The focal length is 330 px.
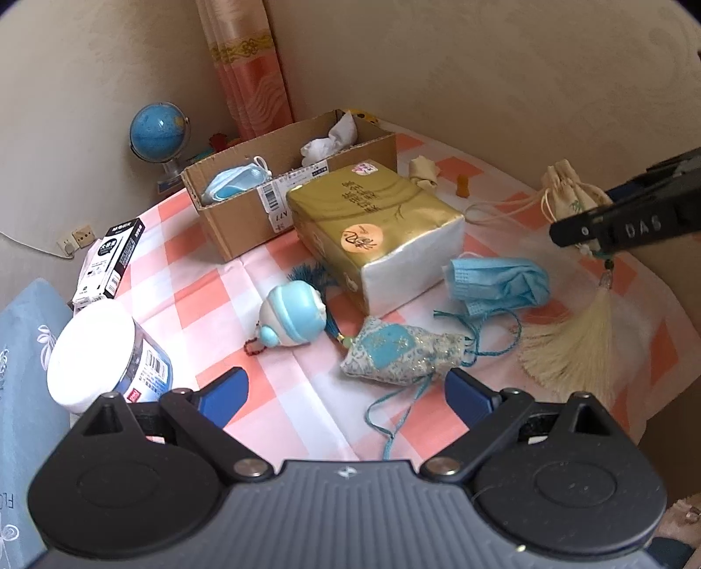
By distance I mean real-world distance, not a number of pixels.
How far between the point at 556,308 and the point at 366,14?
0.525 metres

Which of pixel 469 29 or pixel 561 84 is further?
pixel 469 29

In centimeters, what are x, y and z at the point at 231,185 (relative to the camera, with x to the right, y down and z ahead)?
(-13.1, -12.5, 34.3)

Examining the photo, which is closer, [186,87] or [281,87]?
[281,87]

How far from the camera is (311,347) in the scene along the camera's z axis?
24.4 centimetres

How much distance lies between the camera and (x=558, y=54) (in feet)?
0.688

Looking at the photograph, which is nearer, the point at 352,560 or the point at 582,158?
the point at 352,560

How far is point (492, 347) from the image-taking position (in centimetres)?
21.6

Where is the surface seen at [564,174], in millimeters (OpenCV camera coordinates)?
(169, -93, 200)

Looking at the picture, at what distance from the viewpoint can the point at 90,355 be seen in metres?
0.183

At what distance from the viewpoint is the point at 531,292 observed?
0.210m

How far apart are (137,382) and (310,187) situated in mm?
217

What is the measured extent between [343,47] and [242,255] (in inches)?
18.84

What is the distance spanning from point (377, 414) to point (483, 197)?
26.6 cm

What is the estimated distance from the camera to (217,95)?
1010mm

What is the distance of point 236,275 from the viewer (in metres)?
0.310

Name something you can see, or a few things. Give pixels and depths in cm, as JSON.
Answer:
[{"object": "cream tassel", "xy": [574, 342], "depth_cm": 20.1}, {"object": "blue face mask", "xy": [500, 285], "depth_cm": 21.2}, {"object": "cardboard box", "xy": [246, 210], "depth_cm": 29.4}, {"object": "blue patterned sachet", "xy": [398, 355], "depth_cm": 20.1}]

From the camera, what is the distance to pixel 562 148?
27.7 centimetres
